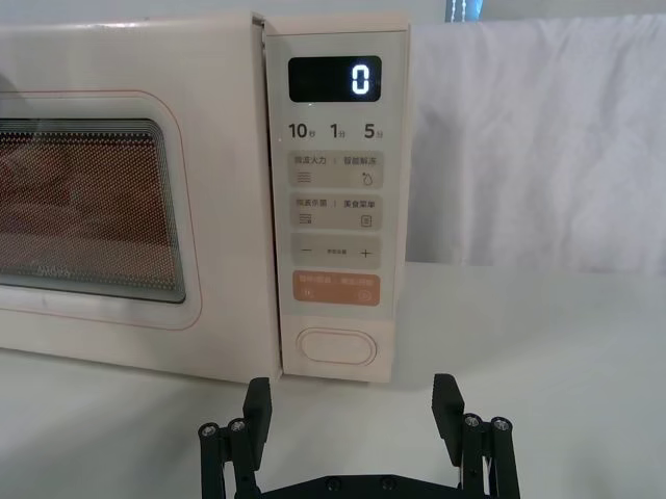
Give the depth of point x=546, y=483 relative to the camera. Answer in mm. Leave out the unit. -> 237
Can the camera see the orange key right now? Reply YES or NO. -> YES
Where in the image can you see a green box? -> not in this picture
